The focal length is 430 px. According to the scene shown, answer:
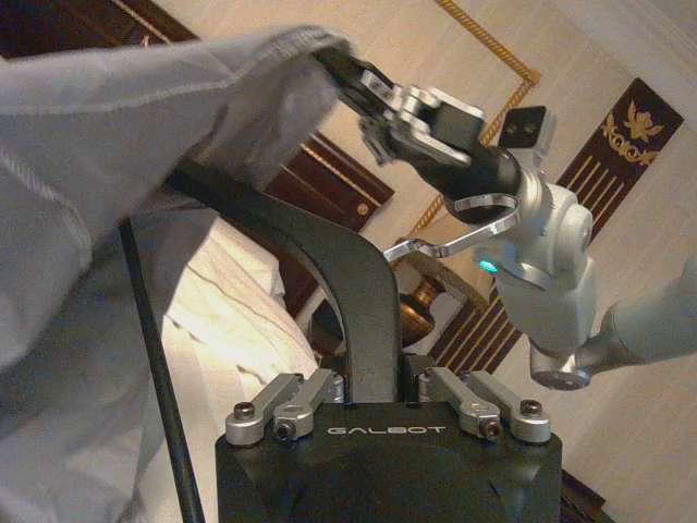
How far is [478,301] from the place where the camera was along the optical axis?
1.581m

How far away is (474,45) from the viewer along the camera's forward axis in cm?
185.9

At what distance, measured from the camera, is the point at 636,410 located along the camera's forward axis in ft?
6.757

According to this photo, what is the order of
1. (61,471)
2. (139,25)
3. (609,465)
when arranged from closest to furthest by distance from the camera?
(61,471), (139,25), (609,465)

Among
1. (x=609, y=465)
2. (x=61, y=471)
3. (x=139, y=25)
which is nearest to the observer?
(x=61, y=471)

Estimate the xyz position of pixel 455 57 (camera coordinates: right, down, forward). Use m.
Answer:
(0.460, -0.911, 1.854)

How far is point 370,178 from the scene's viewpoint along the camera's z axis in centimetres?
179.7

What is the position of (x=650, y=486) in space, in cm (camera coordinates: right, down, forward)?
(148.0, 107.8, 209.6)

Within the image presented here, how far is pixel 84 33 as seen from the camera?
1.660m

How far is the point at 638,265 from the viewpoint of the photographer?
200.5 centimetres

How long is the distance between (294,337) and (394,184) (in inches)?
44.12

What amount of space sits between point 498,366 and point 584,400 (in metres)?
0.476

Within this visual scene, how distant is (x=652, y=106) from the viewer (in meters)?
1.940

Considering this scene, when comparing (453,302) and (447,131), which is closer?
(447,131)

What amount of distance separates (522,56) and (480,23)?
9.14 inches

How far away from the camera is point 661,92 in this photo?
6.378 ft

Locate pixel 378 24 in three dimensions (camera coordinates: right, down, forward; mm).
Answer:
(122, -1029, 1811)

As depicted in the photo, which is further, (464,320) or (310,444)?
(464,320)

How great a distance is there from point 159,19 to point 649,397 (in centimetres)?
274.8

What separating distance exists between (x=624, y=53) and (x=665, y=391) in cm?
159.8

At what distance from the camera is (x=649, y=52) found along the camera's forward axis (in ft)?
6.286

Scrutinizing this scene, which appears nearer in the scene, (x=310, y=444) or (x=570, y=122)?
(x=310, y=444)

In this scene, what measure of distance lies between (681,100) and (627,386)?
1.351 metres
